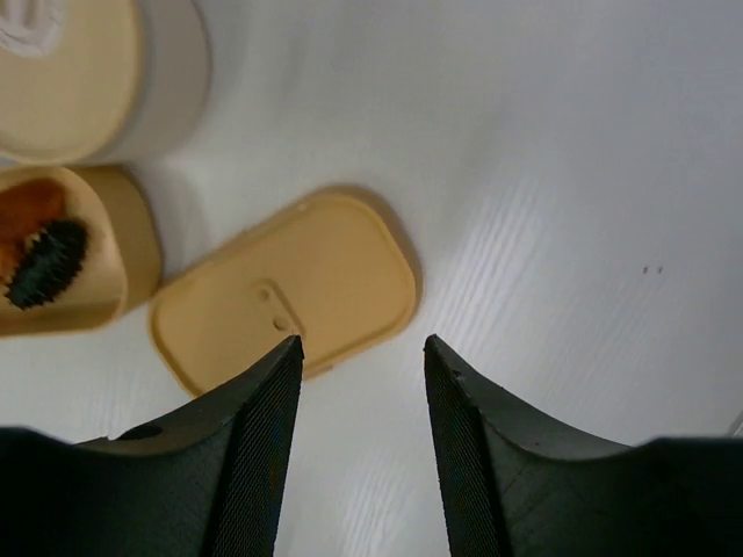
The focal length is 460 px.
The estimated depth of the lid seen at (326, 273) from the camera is 277 millimetres.
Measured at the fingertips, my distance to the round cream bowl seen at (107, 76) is 163 millimetres.
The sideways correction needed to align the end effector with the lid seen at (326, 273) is 23 millimetres left.
